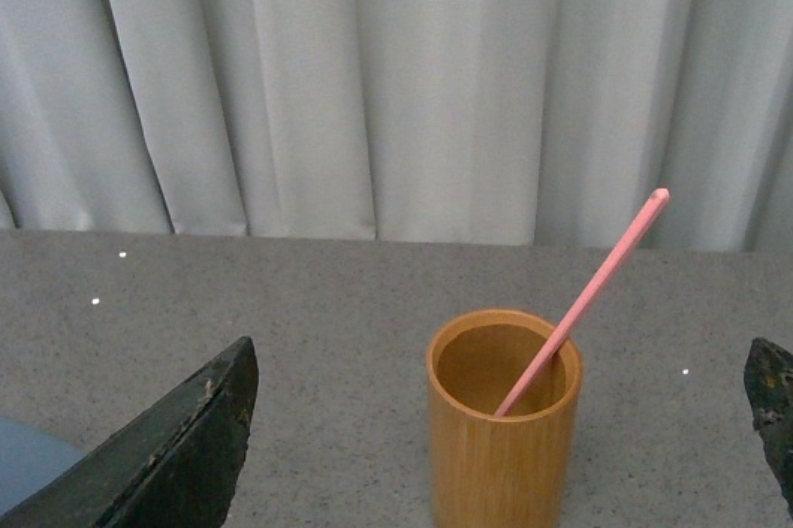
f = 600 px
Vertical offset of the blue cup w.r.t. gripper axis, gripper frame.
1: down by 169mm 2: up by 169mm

1

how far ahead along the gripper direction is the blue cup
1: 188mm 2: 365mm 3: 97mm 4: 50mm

3

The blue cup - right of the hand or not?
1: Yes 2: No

2

